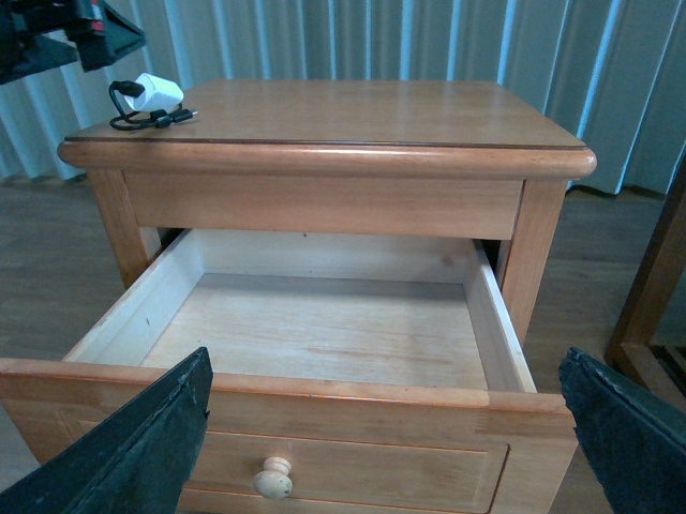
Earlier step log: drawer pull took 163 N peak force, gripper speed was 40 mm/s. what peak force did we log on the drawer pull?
The logged peak force was 163 N.

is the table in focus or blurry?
in focus, fairly sharp

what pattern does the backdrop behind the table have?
vertical folds or ridges

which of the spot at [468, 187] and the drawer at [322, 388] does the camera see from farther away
The spot at [468, 187].

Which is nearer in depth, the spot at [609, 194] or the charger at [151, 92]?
The charger at [151, 92].

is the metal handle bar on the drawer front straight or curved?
neither, it's a round pale knob

